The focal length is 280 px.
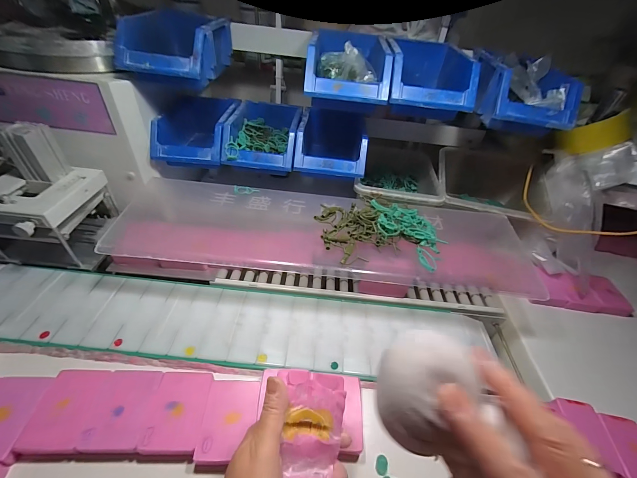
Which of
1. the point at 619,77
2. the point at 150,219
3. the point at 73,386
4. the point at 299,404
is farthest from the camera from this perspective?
the point at 619,77

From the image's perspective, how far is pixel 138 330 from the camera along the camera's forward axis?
389 millimetres

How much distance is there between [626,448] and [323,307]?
15.48 inches

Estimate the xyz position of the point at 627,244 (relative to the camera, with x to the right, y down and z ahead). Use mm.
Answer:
(740, 13, 680)

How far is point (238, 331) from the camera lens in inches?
15.73

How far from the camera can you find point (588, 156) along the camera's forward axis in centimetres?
47.5

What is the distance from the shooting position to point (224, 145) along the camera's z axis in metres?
0.487

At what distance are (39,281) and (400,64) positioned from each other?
0.627 metres

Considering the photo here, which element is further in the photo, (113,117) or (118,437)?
(113,117)

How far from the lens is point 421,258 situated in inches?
15.93

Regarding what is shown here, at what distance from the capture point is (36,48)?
0.399 m

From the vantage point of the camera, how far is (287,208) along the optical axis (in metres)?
0.468

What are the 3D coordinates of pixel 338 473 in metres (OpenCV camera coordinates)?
(0.018, 0.211, 0.255)

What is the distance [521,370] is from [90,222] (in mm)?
785

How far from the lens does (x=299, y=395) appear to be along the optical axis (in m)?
0.262

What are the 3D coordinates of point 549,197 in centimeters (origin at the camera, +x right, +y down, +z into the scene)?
(42.6, -7.7, 52.2)

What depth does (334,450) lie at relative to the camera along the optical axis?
0.847 feet

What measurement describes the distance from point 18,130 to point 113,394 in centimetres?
39.0

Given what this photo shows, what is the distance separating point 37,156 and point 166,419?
41.9 centimetres

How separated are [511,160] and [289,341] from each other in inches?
23.04

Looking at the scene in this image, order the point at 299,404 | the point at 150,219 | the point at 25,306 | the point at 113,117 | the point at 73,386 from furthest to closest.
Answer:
the point at 150,219, the point at 113,117, the point at 25,306, the point at 73,386, the point at 299,404
